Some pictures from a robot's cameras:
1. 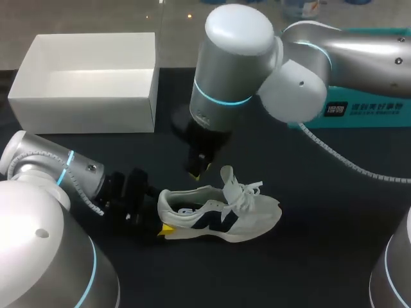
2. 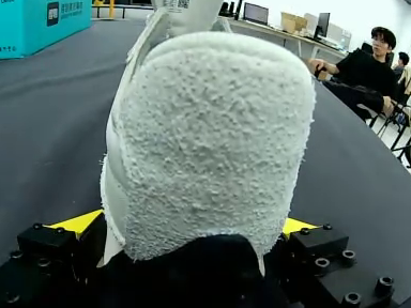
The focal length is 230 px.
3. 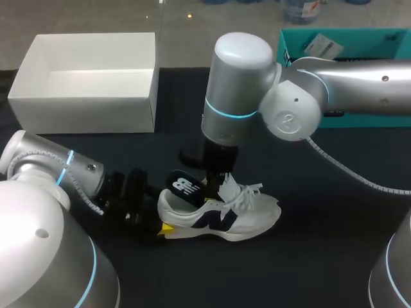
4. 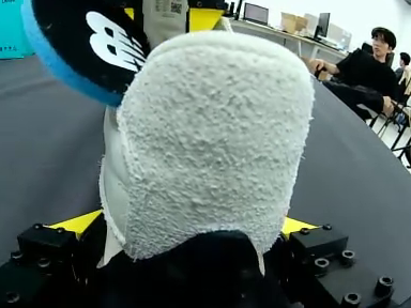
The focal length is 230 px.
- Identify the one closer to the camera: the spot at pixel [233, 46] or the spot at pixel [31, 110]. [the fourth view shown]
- The spot at pixel [233, 46]
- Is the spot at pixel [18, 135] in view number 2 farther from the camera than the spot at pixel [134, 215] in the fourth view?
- Yes
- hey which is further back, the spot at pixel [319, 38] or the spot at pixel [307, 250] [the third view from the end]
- The spot at pixel [319, 38]
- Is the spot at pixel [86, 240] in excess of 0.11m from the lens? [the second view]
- No
